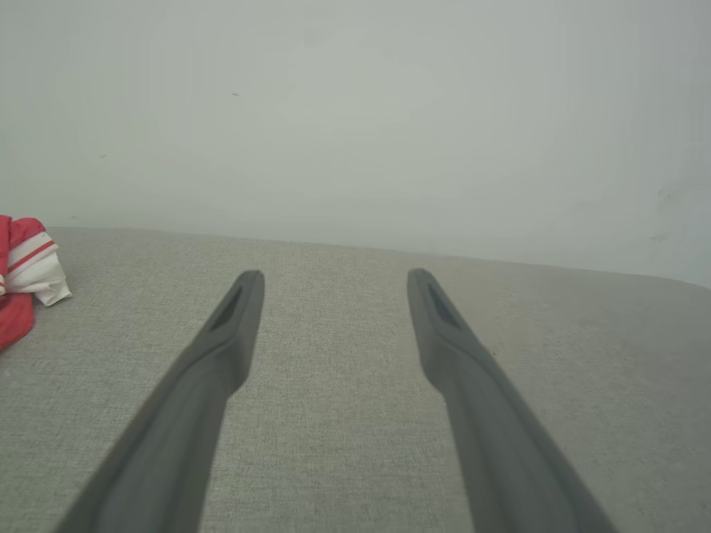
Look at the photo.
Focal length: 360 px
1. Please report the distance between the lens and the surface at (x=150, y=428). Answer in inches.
Close to 2.4 in.
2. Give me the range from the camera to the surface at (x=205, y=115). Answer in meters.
0.536 m, roughly.
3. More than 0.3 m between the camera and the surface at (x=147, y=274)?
Yes.
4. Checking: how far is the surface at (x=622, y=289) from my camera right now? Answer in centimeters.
Depth: 49.9 cm.
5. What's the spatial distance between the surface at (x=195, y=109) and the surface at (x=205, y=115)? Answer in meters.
Roughly 0.017 m in a straight line.
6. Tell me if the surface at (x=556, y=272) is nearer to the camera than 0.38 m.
No.
